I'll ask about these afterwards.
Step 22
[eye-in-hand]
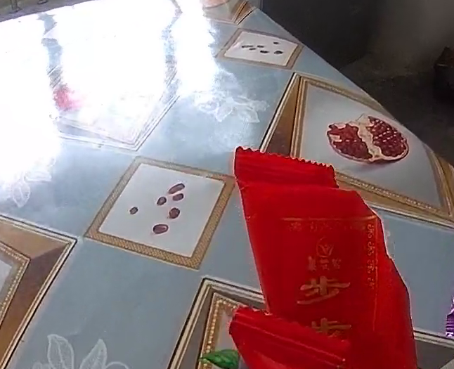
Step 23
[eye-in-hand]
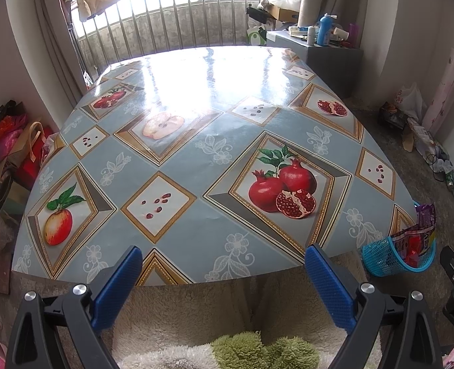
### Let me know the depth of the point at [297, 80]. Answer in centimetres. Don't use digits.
Thirty-seven centimetres.

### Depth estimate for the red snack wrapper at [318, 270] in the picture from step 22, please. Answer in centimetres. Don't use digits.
Ten centimetres.

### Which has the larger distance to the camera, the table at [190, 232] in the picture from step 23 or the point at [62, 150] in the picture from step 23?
The point at [62, 150] in the picture from step 23.

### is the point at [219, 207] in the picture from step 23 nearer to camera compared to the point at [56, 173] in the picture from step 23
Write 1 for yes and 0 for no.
1

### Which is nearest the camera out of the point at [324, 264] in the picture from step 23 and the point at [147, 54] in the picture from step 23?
The point at [324, 264] in the picture from step 23.

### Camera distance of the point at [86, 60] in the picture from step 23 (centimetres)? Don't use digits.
One hundred sixty-six centimetres.

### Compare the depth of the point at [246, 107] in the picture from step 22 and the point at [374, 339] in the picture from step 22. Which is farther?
The point at [246, 107] in the picture from step 22.

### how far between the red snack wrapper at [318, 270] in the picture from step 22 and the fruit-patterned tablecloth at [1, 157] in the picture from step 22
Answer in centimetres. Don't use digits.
Twenty-five centimetres.

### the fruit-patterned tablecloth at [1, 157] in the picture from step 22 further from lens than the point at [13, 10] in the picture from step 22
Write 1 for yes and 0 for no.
0

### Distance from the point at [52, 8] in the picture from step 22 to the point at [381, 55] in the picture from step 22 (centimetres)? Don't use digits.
One hundred fifty centimetres.

